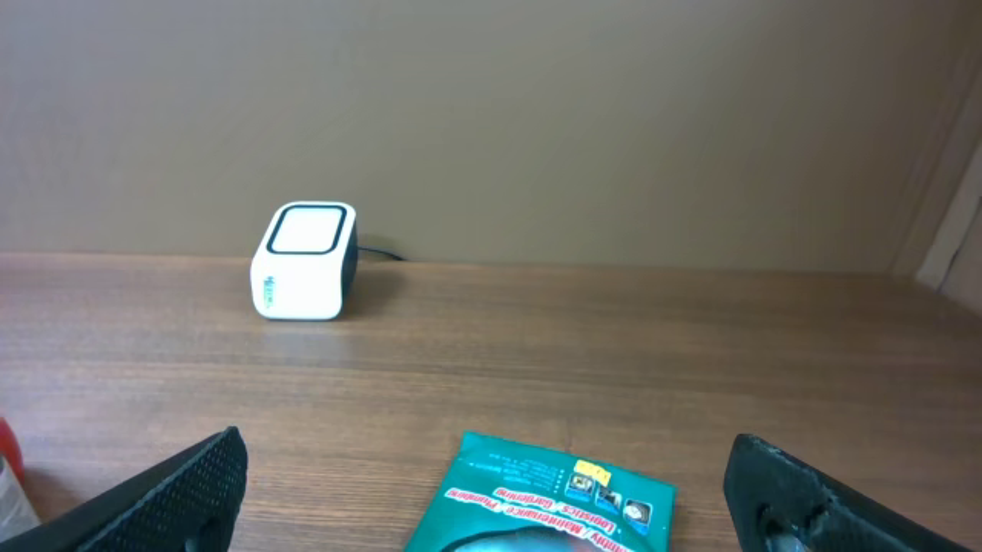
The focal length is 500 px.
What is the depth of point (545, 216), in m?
0.624
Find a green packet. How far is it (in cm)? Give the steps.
Pixel: (537, 499)
Edges: (438, 492), (674, 492)
Span in the image = 674 - 438 = 236 px
Actual span ~ 14.0 cm
Depth = focal length * actual span / span in the image = 500 * 14.0 / 236 = 29.7 cm
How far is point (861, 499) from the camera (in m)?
0.068
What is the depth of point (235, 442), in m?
0.092
